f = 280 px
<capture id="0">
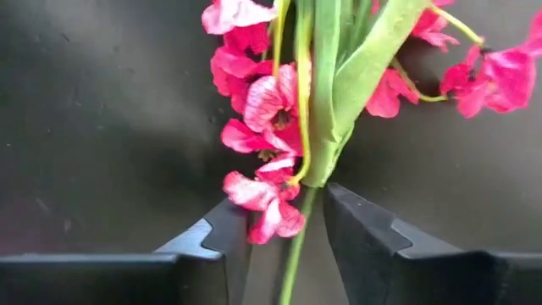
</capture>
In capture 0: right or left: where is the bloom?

right

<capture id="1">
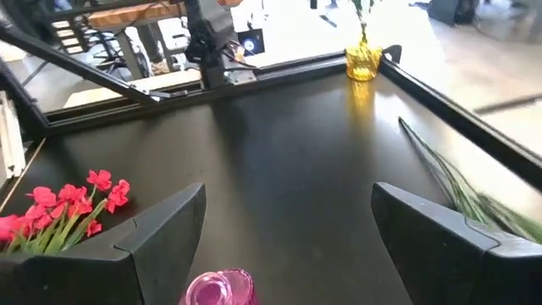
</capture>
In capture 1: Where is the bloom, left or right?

left

